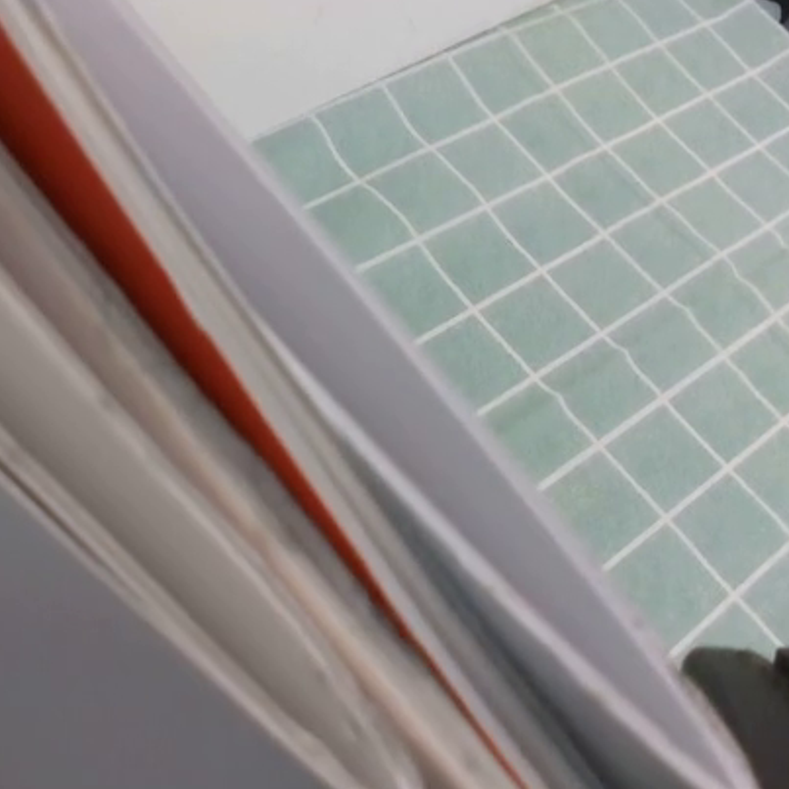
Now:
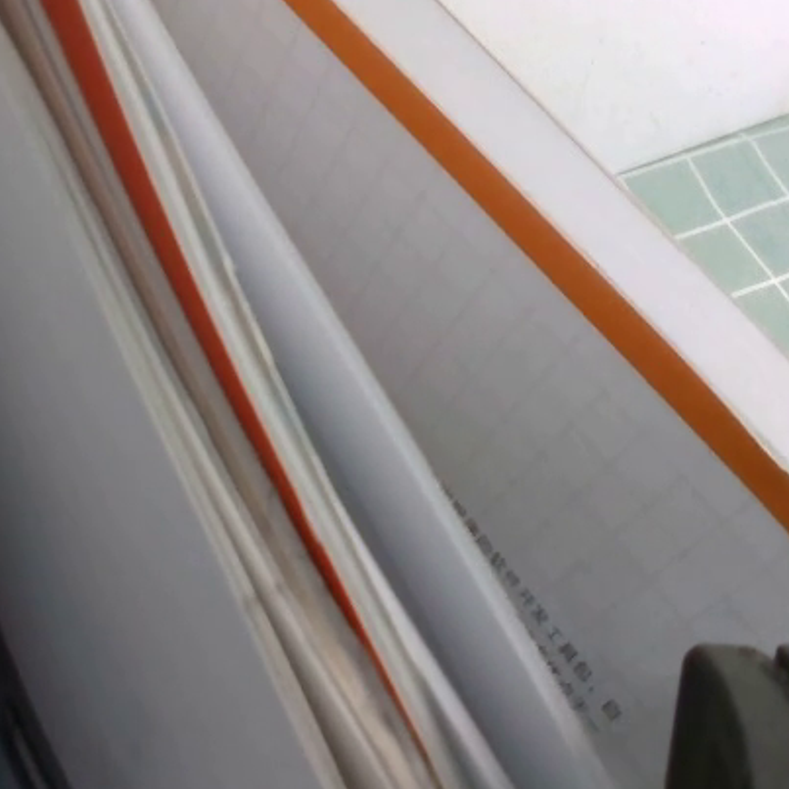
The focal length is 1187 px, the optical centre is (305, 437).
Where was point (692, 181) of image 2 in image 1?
[458, 81]
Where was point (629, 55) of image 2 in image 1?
out of view
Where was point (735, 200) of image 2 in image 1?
[503, 97]
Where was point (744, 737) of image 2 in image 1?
on the gripper
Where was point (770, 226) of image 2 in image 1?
[540, 120]
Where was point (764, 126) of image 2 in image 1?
[524, 18]
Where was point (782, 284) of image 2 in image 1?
[557, 179]
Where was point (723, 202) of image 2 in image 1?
[491, 100]
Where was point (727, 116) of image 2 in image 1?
[485, 10]
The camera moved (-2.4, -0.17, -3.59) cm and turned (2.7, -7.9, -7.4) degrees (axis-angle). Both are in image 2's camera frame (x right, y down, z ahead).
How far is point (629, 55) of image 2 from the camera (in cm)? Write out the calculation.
Same point in image 1: out of view, so can't triangulate
Estimated depth ≈ 55.2 cm
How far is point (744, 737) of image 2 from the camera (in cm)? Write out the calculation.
Same point in image 1: it moves with the camera, so can't triangulate
Estimated depth ≈ 9.4 cm
